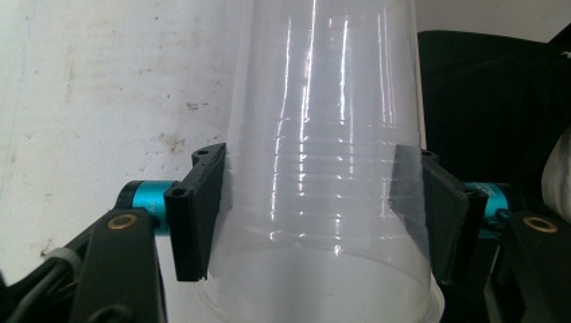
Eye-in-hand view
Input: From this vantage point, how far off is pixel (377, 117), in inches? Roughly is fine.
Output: 4
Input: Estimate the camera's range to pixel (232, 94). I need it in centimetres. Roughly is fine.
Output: 22
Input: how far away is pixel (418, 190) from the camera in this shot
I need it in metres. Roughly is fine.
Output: 0.10
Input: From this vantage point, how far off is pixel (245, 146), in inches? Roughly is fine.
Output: 5
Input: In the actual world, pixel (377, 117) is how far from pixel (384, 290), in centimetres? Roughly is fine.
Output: 6
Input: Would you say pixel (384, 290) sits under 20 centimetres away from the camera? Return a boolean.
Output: true
